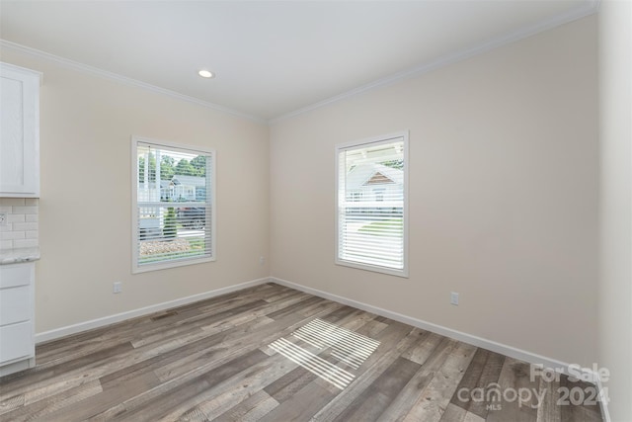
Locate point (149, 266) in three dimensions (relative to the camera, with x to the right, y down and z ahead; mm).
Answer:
(-2107, 700, 3332)

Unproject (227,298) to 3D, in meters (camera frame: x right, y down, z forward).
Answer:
(-1.29, 1.28, 3.85)

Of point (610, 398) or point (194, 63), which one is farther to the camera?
point (194, 63)

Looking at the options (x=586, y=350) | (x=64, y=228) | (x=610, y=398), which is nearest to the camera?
(x=610, y=398)

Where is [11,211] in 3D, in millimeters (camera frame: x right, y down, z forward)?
(-2790, 0, 2410)

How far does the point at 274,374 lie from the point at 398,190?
227 centimetres

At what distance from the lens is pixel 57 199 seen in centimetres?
268

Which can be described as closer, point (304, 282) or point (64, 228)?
point (64, 228)

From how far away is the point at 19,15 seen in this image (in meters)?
2.09

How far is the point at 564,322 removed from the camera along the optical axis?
82.6 inches

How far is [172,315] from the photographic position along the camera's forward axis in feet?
10.7

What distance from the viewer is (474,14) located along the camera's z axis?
208 cm

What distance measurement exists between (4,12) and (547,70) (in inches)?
171

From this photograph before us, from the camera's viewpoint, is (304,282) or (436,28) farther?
(304,282)

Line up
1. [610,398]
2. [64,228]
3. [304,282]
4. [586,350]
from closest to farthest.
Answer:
[610,398] < [586,350] < [64,228] < [304,282]

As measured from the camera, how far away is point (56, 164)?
2.68 metres

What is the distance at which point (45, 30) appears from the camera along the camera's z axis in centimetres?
226

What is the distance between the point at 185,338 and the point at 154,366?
0.48 meters

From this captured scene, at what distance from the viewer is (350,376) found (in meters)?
2.12

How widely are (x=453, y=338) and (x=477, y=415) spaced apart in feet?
3.36

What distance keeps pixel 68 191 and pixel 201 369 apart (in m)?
2.30

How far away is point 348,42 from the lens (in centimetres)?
245

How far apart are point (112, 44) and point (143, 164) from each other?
1.31 meters
